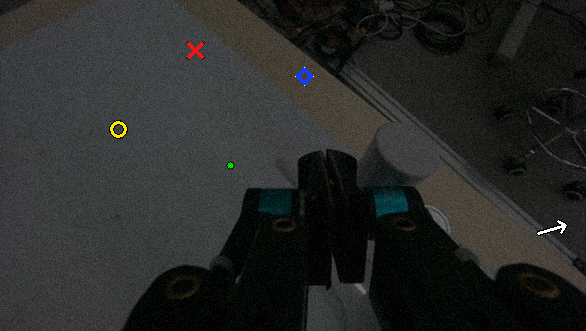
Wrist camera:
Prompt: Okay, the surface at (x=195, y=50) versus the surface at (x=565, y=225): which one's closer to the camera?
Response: The surface at (x=195, y=50).

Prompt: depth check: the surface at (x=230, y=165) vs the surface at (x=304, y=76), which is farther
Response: The surface at (x=304, y=76).

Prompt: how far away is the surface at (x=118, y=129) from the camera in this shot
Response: 14.3 in.

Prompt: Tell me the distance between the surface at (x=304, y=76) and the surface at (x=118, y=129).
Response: 9.7 in.

